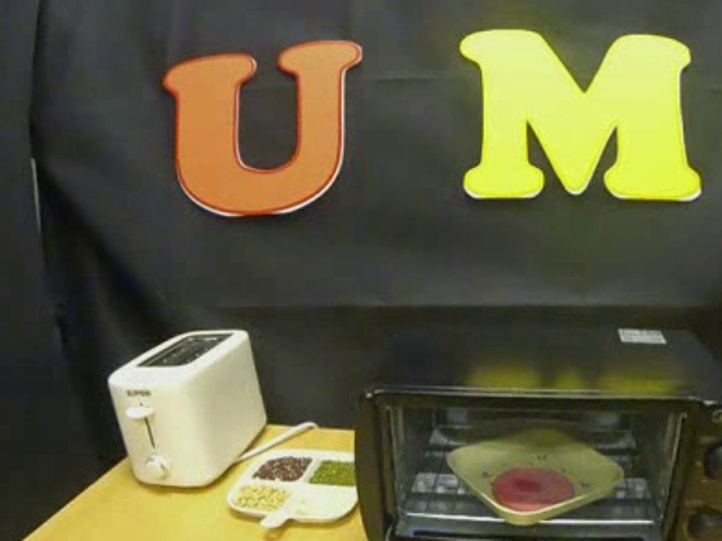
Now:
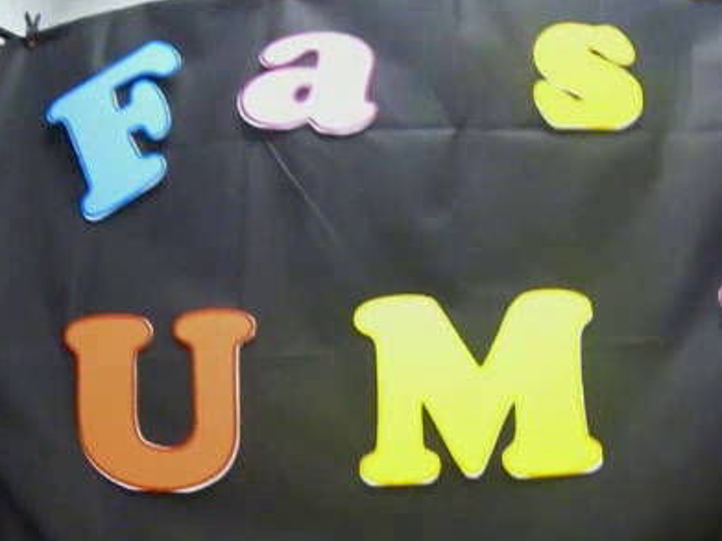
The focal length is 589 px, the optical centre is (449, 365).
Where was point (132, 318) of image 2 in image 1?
[235, 56]
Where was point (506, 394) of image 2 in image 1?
[609, 118]
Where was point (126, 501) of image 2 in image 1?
[221, 230]
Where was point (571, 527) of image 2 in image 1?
[669, 253]
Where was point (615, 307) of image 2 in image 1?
[712, 58]
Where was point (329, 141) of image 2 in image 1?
out of view
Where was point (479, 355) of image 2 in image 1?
[582, 82]
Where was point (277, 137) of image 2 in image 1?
out of view
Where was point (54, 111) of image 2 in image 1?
out of view
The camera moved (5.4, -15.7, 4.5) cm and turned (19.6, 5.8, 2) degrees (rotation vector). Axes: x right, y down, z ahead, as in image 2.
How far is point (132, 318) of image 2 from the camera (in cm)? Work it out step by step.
In image 1: (235, 56)
Lens distortion: too large to triangulate
Depth ≈ 78.3 cm
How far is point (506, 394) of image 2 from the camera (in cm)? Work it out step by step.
In image 1: (609, 118)
Lens distortion: too large to triangulate
Depth ≈ 79.7 cm
